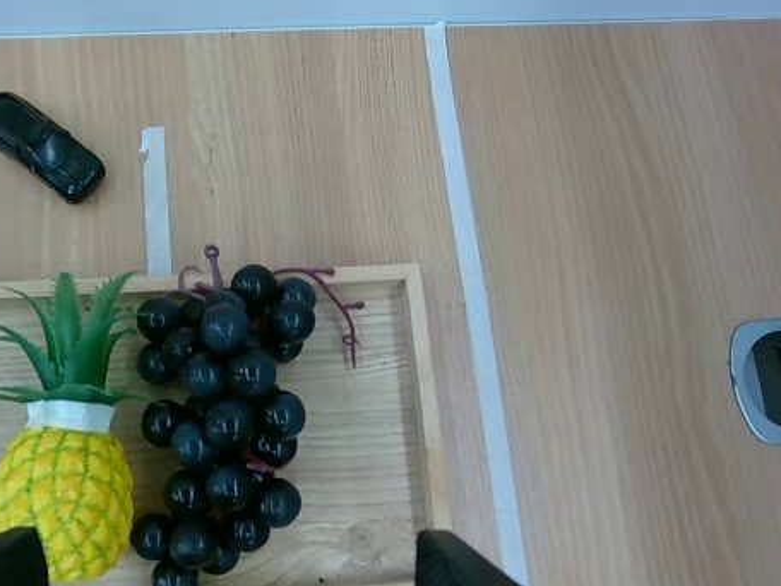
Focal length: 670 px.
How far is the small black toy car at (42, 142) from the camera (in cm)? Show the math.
Actual span: about 2.7 cm
Endpoints: (24, 166), (56, 124)
Apparent span = sqrt((56 - 24)^2 + (166 - 124)^2) = 53 px
Distance = focal length * actual span / apparent span = 670 * 2.7 / 53 = 34.1 cm
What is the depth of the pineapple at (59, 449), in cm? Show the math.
Actual span: about 11.5 cm
Endpoints: (53, 296), (65, 581)
Apparent span = sqrt((65 - 53)^2 + (581 - 296)^2) = 285 px
Distance = focal length * actual span / apparent span = 670 * 11.5 / 285 = 27.0 cm
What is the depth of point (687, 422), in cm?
35.0
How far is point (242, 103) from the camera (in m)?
0.37
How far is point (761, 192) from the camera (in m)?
0.38
